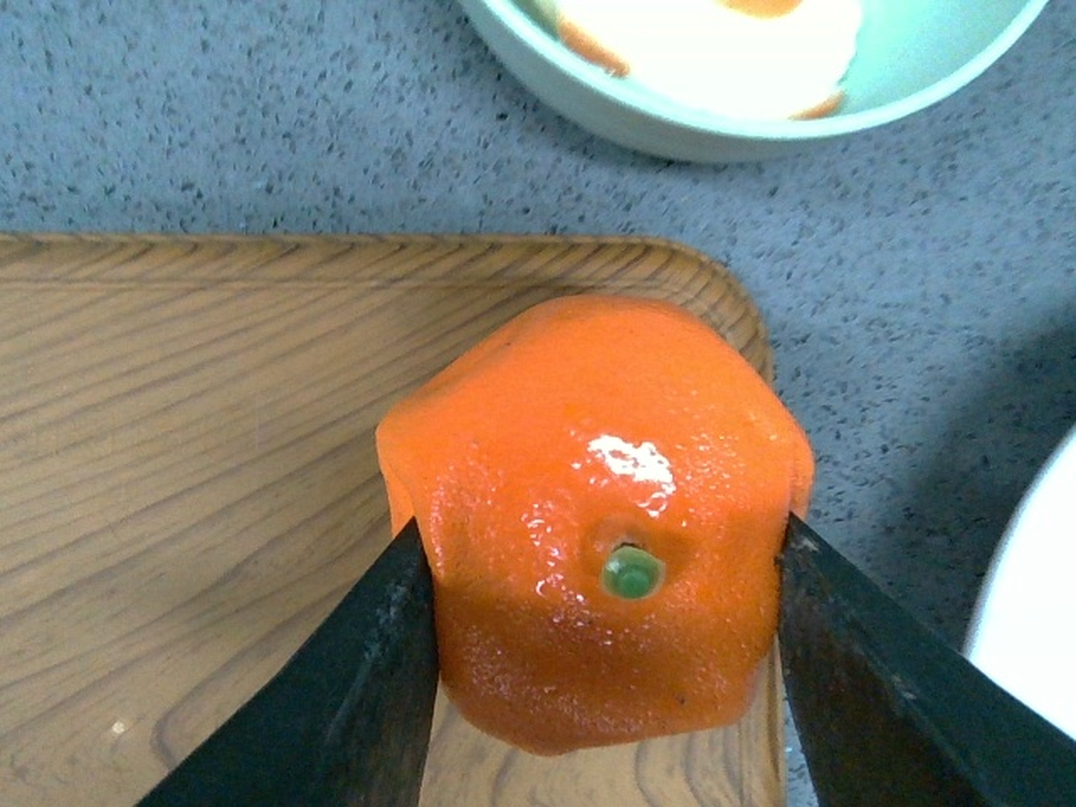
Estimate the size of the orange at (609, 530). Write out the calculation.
Real span ~ 6.3 cm
Endpoints: (562, 297), (652, 736)
Span in the image = sqrt((652 - 562)**2 + (736 - 297)**2) = 448 px
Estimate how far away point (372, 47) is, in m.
0.166
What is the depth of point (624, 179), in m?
0.172
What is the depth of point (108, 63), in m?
0.158
